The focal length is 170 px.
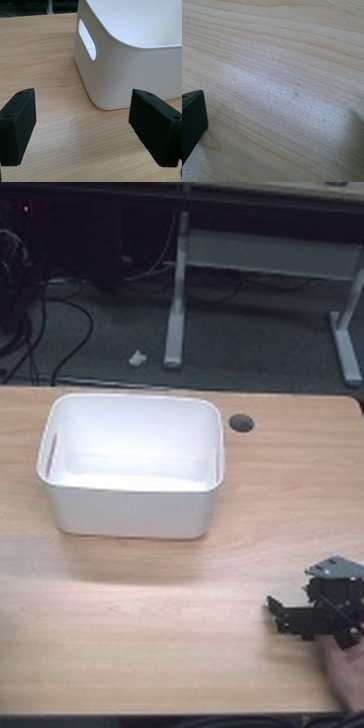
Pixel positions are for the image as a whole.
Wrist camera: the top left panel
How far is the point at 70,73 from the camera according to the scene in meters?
0.34

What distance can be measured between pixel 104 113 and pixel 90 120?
3.0 centimetres

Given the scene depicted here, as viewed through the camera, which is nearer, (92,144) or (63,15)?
(92,144)

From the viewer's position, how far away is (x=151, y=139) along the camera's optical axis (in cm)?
8.6

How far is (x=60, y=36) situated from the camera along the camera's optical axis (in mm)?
408

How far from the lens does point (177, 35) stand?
40.4 centimetres

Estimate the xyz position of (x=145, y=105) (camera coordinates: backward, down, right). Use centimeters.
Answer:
(-9.0, 0.8, 2.8)

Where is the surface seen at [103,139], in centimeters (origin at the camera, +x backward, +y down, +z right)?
(-26.8, 7.8, 1.9)

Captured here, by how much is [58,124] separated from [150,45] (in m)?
0.31

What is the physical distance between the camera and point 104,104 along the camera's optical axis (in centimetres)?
27.6

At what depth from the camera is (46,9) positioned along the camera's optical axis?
162.2 centimetres

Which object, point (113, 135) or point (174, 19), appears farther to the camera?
point (174, 19)

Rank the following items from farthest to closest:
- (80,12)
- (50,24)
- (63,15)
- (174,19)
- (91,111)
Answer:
(63,15) → (50,24) → (174,19) → (91,111) → (80,12)

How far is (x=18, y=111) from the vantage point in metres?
0.07

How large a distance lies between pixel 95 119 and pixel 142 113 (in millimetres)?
199

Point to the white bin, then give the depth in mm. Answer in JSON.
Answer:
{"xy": [149, 57], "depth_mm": 194}

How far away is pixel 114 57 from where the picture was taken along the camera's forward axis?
0.20m
